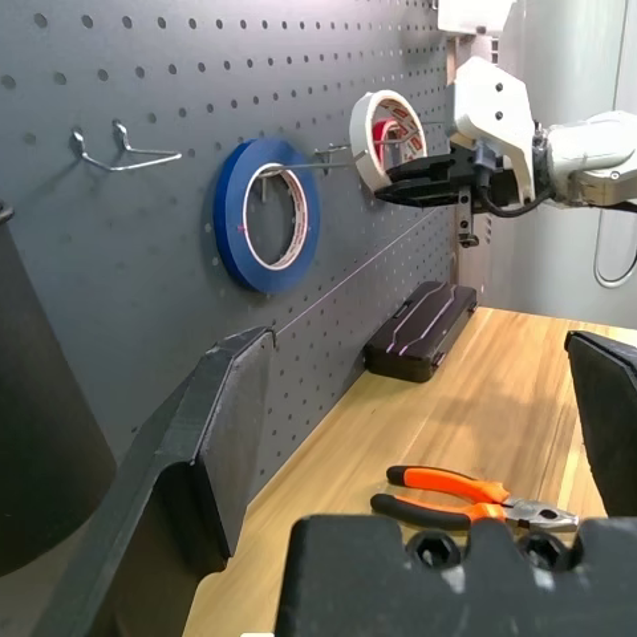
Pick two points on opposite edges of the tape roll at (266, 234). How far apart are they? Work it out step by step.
True size ~ 11.4 cm
Endpoints: (266, 138), (266, 292)
Size in the image = 292 - 138 = 154 px
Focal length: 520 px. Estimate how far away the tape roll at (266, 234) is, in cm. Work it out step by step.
Distance = focal length * true size / size in the image = 520 * 11.4 / 154 = 38.5 cm
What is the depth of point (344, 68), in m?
0.487
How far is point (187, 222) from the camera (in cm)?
33.9
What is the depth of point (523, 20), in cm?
88.1
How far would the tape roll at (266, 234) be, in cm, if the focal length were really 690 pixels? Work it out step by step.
Distance = focal length * true size / size in the image = 690 * 11.4 / 154 = 51.1 cm
